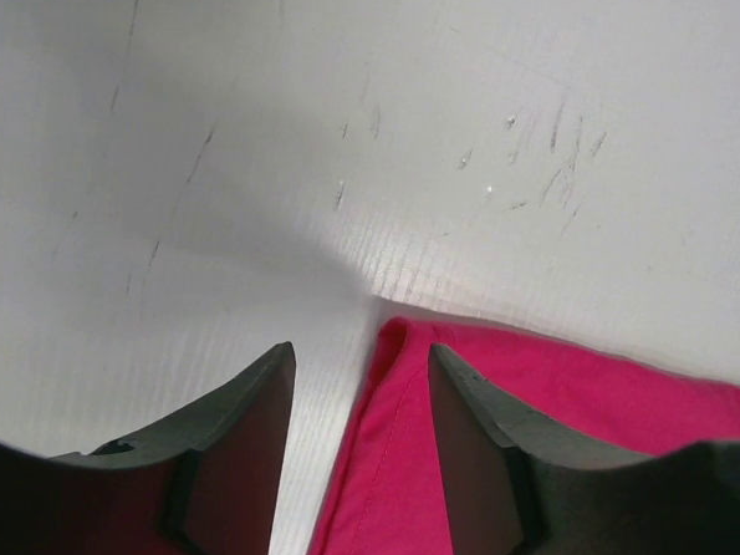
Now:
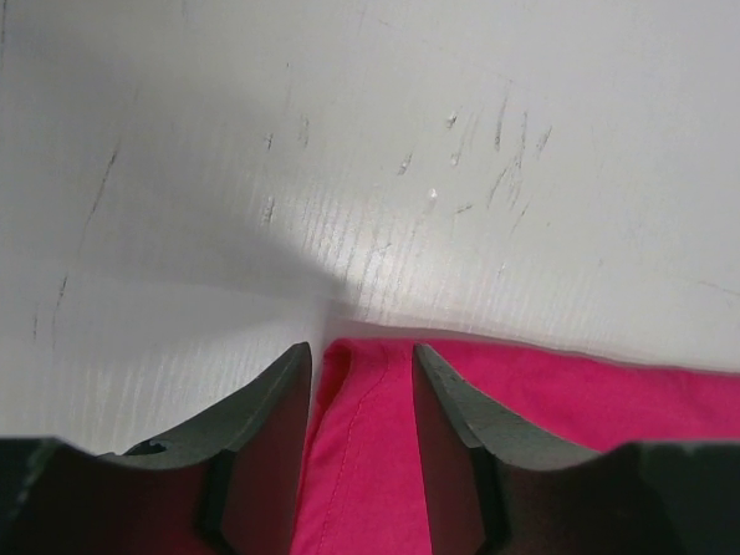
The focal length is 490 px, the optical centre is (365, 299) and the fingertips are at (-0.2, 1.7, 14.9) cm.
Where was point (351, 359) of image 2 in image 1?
[406, 336]
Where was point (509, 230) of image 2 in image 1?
[560, 229]
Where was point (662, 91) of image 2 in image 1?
[717, 104]
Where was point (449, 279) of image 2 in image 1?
[500, 272]
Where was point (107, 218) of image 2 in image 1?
[198, 191]
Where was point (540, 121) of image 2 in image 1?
[595, 126]
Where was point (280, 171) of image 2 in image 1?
[352, 158]
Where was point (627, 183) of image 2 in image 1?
[679, 192]
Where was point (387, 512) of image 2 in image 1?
[426, 495]
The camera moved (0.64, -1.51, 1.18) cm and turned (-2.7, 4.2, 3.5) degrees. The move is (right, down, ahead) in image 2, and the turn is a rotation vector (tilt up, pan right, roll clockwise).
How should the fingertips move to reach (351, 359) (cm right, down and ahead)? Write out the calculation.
Same point in image 1: (406, 336)
Lens distortion: small
Corrected for the turn = (406, 336) rotated by (2.7, -4.2, -3.5) degrees = (371, 311)
Shift in y = 311 − 359 = -48 px
Pixels from centre = 311 − 299 = 12 px
Depth = (focal length × move down − pixels from centre × move ahead) ÷ shift = (490 × (-1.51) − 12 × 1.18) ÷ (-48) = (-739.9 − 14.16) ÷ (-48) = -754.06 ÷ (-48) = 15.7 cm
Right of the camera = (x − centre x) × depth ÷ focal length = (351 − 365) × 15.7 ÷ 490 = -0.4 cm
Down from the camera = (y − centre y) × depth ÷ focal length = (359 − 299) × 15.7 ÷ 490 = 1.9 cm
Offset = (right, down, depth) − fingertips = (-0.4, 1.9, 15.7) − (-0.2, 1.7, 14.9) = (-0.2, 0.2, 0.8) cm
Between the fingers? yes
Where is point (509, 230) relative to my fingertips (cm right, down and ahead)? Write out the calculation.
Same point in image 1: (560, 229)
Lens distortion: small
Corrected for the turn = (560, 229) rotated by (2.7, -4.2, -3.5) degrees = (516, 197)
Shift in y = 197 − 230 = -33 px
Pixels from centre = 197 − 299 = -102 px
Depth = (focal length × move down − pixels from centre × move ahead) ÷ shift = (490 × (-1.51) − (-102) × 1.18) ÷ (-33) = (-739.9 − (-120.36)) ÷ (-33) = -619.54 ÷ (-33) = 18.8 cm
Right of the camera = (x − centre x) × depth ÷ focal length = (509 − 365) × 18.8 ÷ 490 = 5.5 cm
Down from the camera = (y − centre y) × depth ÷ focal length = (230 − 299) × 18.8 ÷ 490 = -2.6 cm
Offset = (right, down, depth) − fingertips = (5.5, -2.6, 18.8) − (-0.2, 1.7, 14.9) = (5.7, -4.3, 3.9) cm
Between the fingers? no
